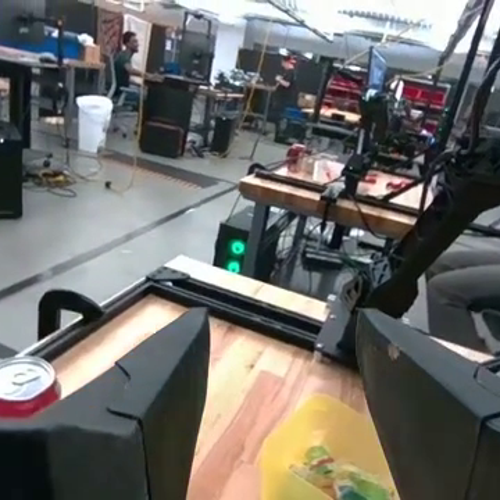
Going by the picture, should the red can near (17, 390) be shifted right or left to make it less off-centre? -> Right
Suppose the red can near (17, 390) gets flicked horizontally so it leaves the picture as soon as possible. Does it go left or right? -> Left
